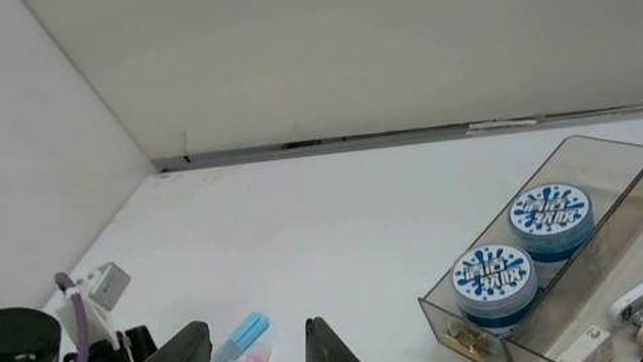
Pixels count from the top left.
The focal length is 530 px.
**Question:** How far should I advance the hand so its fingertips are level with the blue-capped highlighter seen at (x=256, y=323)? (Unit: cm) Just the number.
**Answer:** 23.9

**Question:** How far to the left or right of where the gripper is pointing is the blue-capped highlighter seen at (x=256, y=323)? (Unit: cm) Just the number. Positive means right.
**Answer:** -1.5

